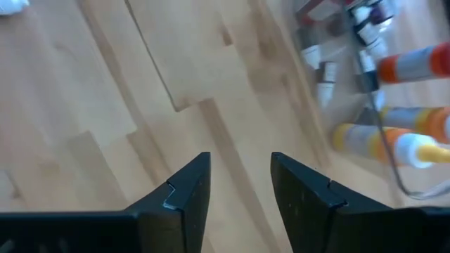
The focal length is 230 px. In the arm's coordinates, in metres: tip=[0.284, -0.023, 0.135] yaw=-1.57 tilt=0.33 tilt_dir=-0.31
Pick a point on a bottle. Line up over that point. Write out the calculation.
Bottle: at (422, 64)
Where the gripper would land: (219, 136)
Offset right in the image ≈ 0.197 m
Offset up in the image ≈ 0.075 m
Image right, in the arm's axes = (cos(yaw), sin(yaw)) = (cos(-1.57), sin(-1.57)) = (0.001, -1.000)
Image up, in the arm's axes = (-sin(yaw), cos(yaw)) = (1.000, 0.001)
Move = offset right * image right + offset up * image up = 0.197 * (0.001, -1.000) + 0.075 * (1.000, 0.001) = (0.075, -0.197) m
New position = tip + move = (0.284, -0.023) + (0.075, -0.197) = (0.359, -0.220) m
Length of the move = sqrt(0.075^2 + (-0.197)^2) = 0.211 m
Lined up to begin with (within 0.02 m)? 0.211 >= 0.02, so no
